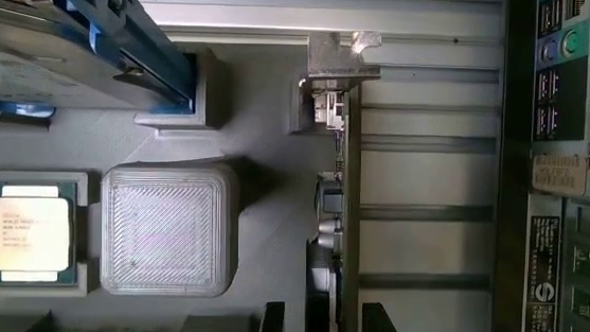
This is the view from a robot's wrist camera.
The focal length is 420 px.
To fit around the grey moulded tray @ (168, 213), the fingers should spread 2.9 centimetres.
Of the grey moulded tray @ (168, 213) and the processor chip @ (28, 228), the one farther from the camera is the processor chip.
